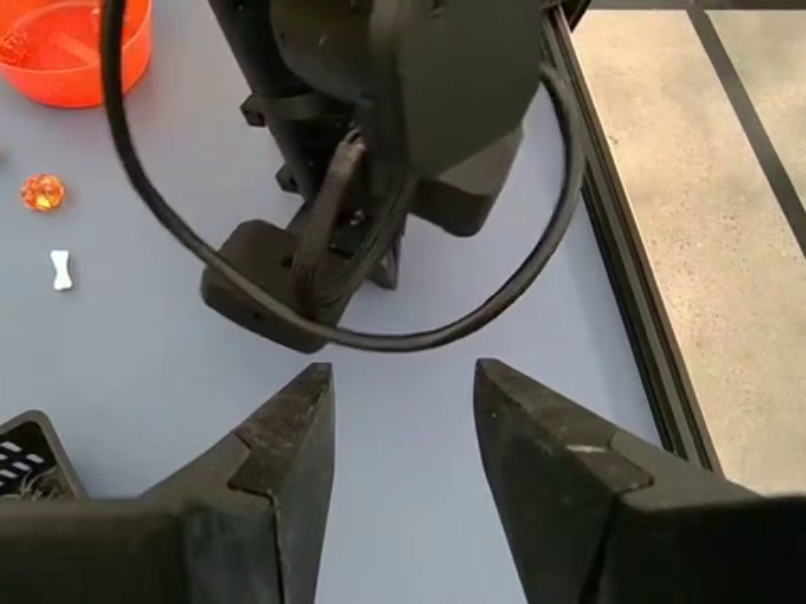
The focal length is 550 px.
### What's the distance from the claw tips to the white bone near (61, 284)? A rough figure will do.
That's about 0.28 m.

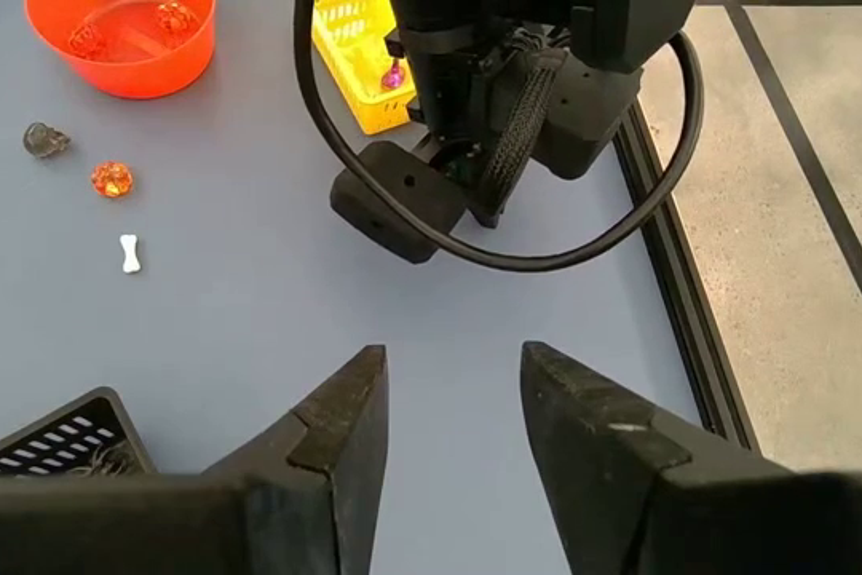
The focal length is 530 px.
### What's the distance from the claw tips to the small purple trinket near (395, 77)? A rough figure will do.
That's about 0.33 m.

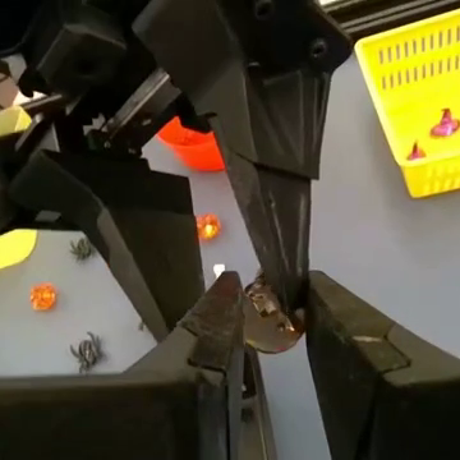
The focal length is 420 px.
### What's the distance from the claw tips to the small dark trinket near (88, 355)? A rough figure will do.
That's about 0.27 m.

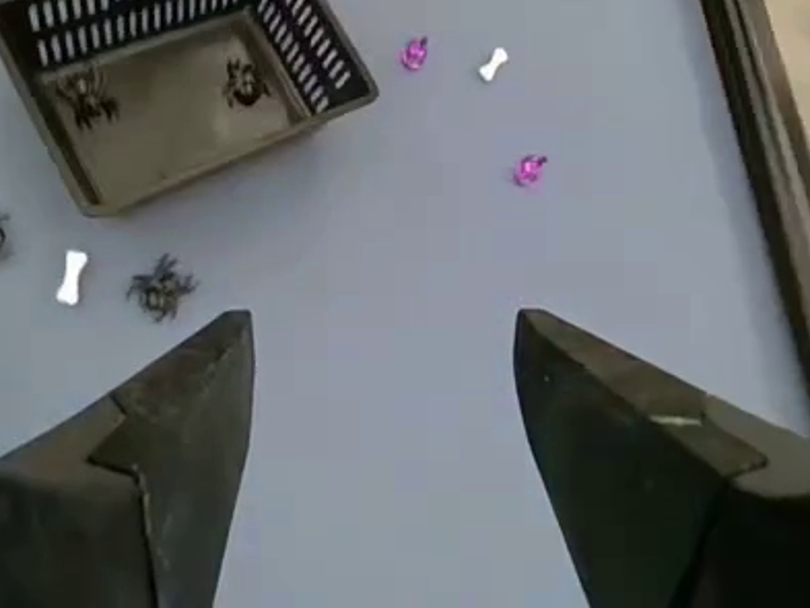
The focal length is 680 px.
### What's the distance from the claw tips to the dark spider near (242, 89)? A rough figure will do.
That's about 0.28 m.

